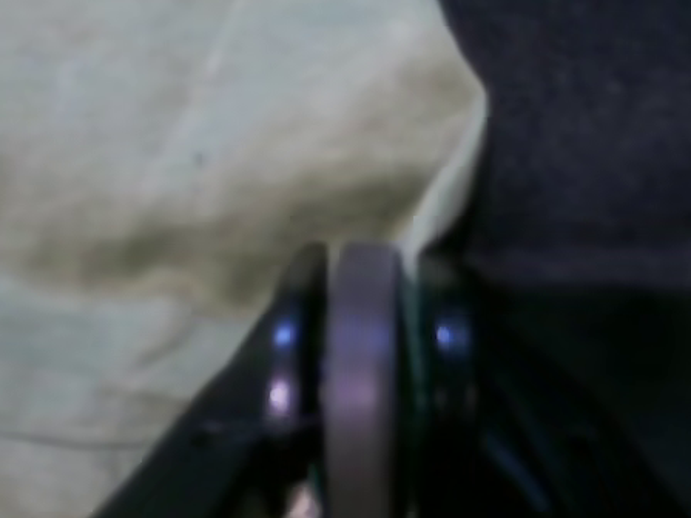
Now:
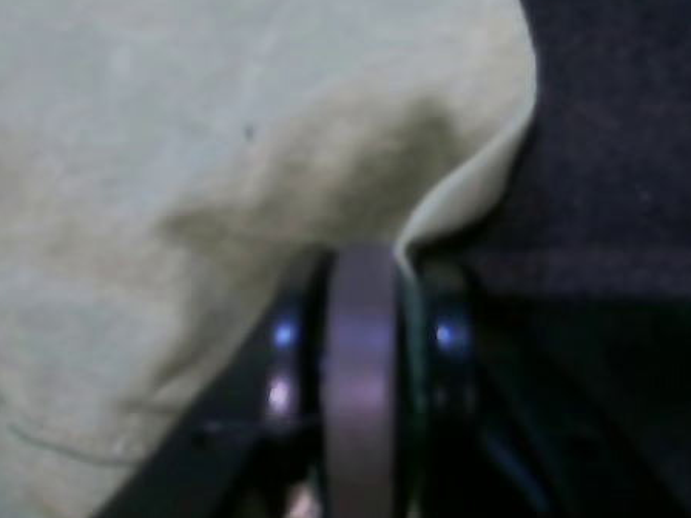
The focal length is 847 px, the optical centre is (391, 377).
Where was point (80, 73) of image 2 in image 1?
[32, 89]
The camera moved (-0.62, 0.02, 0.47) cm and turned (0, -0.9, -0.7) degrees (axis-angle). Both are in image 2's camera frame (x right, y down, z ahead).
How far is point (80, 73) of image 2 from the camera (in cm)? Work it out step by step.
In image 1: (32, 89)
Lens distortion: small
Corrected for the turn = (32, 89) rotated by (0, 0.9, 0.7) degrees = (51, 87)
Shift in x = 51 − 80 = -29 px
Pixels from centre = 51 − 391 = -340 px
Depth = (focal length × move right − pixels from centre × move ahead) / shift = (847 × (-0.62) − (-340) × 0.47) / (-29) = (-525.14 − (-159.8)) / (-29) = -365.34 / (-29) = 12.6 cm
